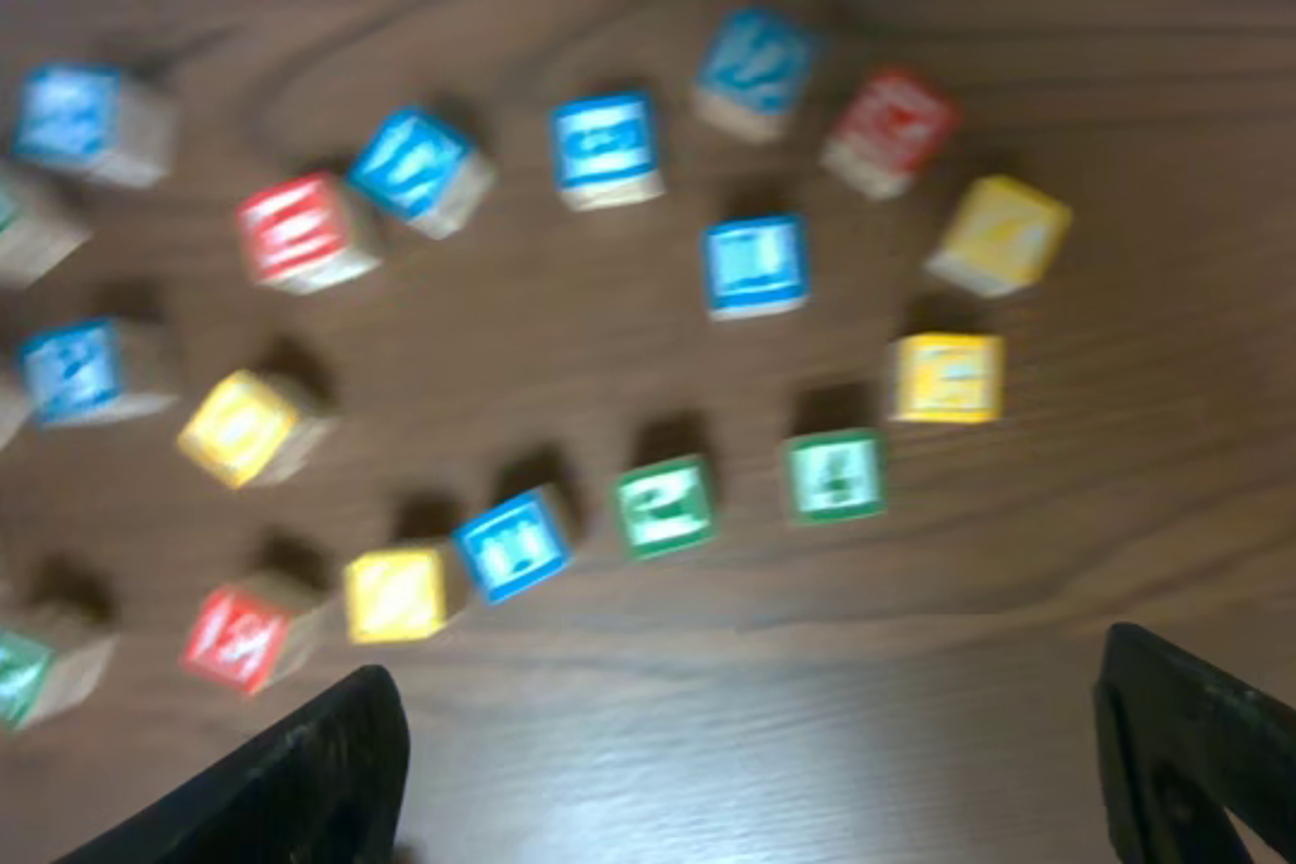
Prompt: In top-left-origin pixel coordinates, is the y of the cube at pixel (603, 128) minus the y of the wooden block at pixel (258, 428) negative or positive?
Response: Negative

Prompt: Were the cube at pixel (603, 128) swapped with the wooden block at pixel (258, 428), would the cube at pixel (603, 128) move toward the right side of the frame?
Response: No

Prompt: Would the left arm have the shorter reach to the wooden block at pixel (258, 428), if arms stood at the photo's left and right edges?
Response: Yes

